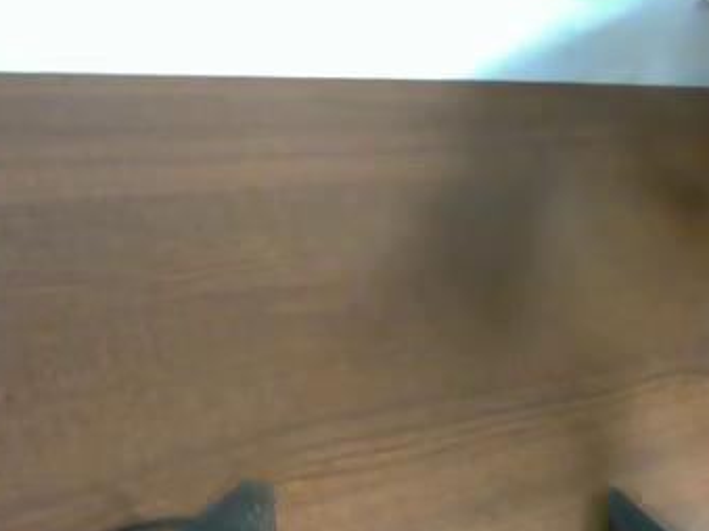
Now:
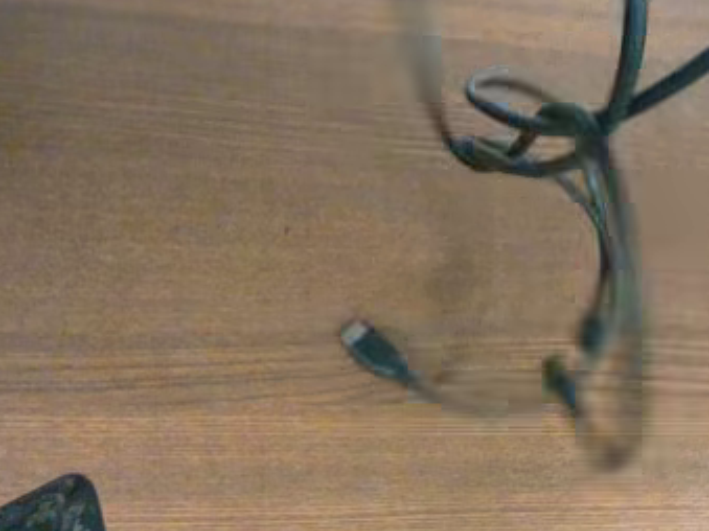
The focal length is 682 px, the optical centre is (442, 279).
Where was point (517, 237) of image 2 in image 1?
[245, 356]
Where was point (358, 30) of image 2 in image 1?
[59, 199]
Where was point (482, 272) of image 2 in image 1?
[217, 395]
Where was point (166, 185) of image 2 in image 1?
out of view
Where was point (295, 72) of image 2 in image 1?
out of view
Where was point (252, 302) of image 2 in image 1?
out of view
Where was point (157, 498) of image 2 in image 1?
out of view
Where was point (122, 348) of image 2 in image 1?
out of view
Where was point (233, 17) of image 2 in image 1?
out of view
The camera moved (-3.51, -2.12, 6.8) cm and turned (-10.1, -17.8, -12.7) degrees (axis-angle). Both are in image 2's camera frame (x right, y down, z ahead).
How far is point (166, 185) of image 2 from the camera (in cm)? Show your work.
In image 1: out of view, so can't triangulate
Depth by eye ≈ 42.5 cm
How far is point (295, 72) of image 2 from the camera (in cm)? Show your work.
In image 1: out of view, so can't triangulate
Depth by eye ≈ 47.5 cm
